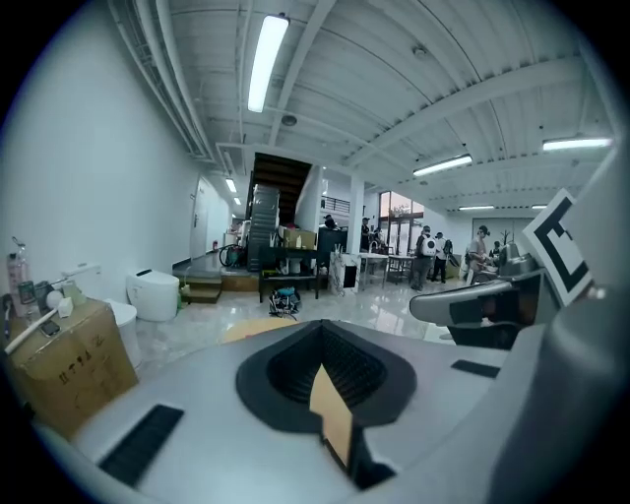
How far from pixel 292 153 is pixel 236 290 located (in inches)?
106.06

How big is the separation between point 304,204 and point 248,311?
2.786 m

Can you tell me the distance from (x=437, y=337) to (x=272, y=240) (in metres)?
2.210

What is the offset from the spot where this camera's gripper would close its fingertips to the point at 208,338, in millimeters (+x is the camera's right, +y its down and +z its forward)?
(-1069, 811, 1008)

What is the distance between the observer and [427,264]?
3155 millimetres

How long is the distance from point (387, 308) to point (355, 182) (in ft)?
8.895

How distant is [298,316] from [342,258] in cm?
126.7

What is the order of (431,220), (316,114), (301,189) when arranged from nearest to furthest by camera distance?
(316,114) → (301,189) → (431,220)

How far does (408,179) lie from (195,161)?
16.586 feet

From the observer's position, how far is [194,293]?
1.729 meters

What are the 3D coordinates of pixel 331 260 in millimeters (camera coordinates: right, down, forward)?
(264, 225, 2931)

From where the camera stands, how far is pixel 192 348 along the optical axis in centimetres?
91.9

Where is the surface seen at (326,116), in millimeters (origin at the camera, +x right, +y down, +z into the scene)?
(122, -1949, 1756)

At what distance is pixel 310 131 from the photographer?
6.976 feet

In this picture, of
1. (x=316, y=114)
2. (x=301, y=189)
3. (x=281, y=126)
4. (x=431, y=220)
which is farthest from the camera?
(x=431, y=220)

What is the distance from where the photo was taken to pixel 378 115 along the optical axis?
1.588 meters

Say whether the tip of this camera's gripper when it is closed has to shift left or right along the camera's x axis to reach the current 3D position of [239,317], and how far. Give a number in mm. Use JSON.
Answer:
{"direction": "left", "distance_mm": 965}

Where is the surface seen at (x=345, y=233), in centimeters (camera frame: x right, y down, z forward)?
(62.1, -35.2, 336.6)

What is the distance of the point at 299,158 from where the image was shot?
2.684m

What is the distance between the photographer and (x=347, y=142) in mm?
2335

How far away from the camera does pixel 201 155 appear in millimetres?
2196

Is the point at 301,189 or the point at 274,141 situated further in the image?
the point at 301,189

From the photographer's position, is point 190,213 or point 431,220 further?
point 431,220

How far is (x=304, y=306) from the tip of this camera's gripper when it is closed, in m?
2.161

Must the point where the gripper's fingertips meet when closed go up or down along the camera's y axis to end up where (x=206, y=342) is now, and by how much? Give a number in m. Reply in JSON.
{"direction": "down", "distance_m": 0.818}

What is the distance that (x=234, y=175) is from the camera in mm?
3498
